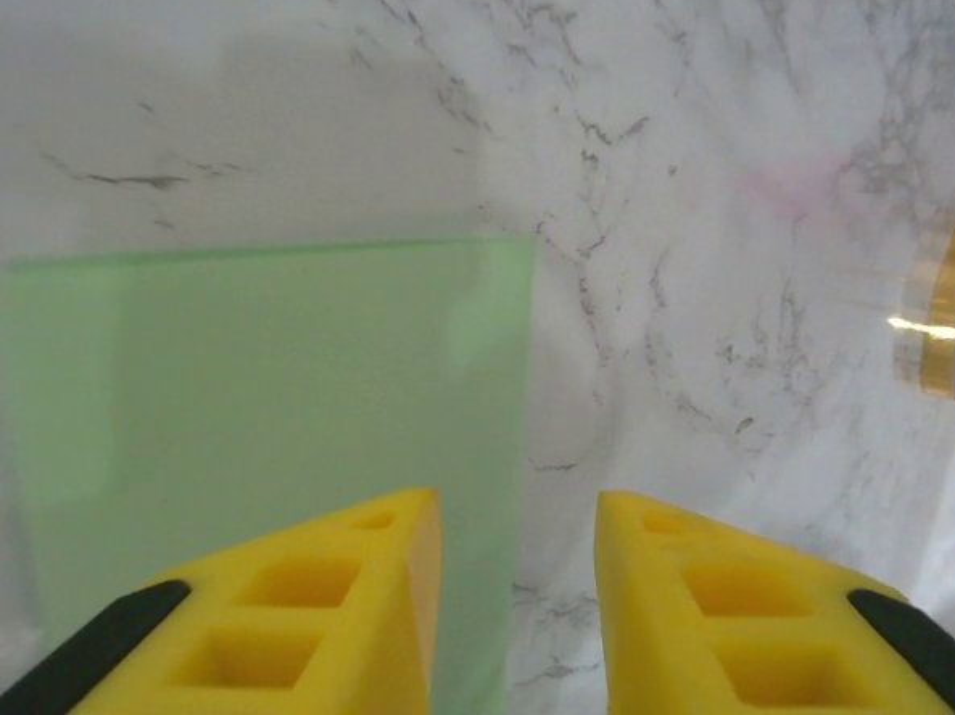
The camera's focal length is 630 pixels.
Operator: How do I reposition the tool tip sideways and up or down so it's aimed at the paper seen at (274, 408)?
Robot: Left by 45 mm and up by 3 mm.
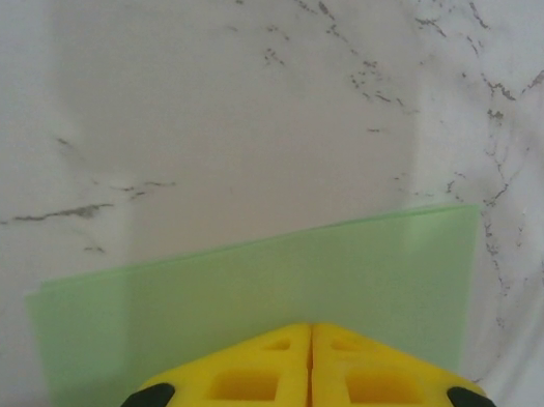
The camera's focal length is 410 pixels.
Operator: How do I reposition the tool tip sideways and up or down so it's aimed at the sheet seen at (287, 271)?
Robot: Left by 5 mm and up by 21 mm.
